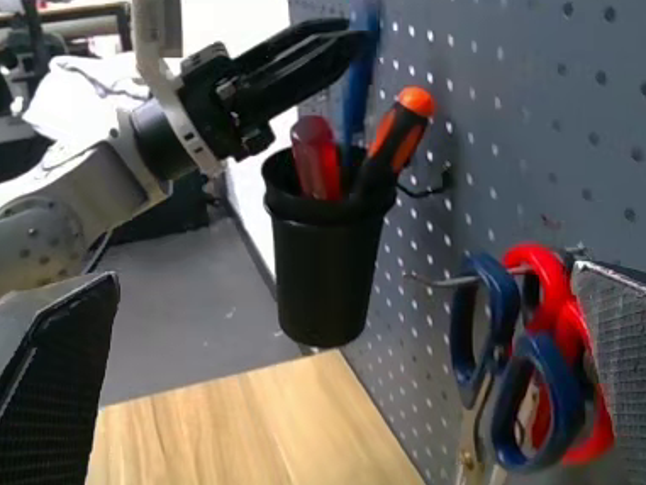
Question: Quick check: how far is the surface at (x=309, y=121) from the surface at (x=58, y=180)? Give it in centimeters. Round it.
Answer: 14 centimeters

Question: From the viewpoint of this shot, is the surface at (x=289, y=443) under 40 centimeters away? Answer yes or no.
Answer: no

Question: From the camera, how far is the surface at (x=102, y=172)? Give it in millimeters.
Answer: 370 millimeters

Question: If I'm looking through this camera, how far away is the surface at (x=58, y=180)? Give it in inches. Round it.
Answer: 14 inches

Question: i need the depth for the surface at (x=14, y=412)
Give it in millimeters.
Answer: 66 millimeters

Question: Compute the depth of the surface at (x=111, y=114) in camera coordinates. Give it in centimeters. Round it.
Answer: 38 centimeters

